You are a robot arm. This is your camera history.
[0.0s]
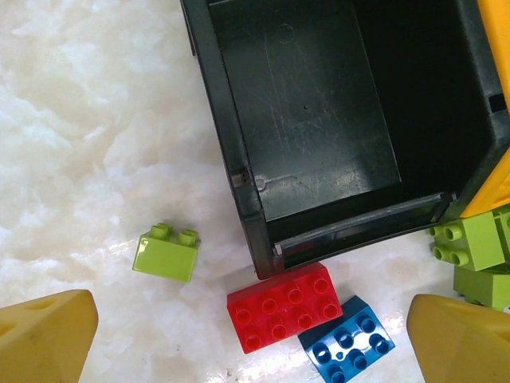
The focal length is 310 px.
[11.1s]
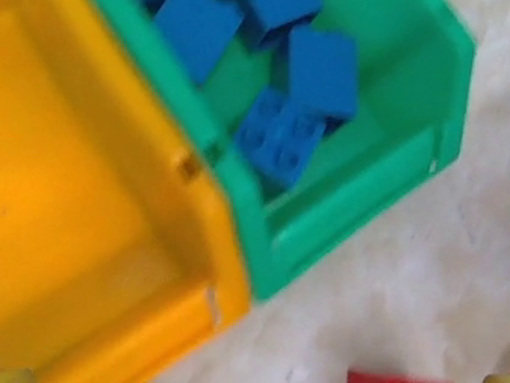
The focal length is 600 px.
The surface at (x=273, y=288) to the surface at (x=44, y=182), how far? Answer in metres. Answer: 0.107
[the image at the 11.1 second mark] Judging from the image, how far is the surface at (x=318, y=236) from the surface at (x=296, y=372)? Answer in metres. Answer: 0.070
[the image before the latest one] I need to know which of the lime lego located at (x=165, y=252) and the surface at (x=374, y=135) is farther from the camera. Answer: surface at (x=374, y=135)
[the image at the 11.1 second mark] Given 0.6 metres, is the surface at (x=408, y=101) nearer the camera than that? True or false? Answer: True.
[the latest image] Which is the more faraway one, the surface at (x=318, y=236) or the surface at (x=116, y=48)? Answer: surface at (x=318, y=236)
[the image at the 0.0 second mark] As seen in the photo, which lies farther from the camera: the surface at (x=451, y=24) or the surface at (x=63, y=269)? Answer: surface at (x=63, y=269)
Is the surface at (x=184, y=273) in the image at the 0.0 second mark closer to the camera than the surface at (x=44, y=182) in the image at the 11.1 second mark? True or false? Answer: True.
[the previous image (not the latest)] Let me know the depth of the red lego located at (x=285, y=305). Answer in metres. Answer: 0.185
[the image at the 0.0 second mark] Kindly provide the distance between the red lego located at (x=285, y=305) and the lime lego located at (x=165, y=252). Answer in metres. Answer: 0.076
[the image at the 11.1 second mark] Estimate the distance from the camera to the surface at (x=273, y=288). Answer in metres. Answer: 0.236
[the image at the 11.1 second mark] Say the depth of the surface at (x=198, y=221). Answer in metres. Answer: 0.198
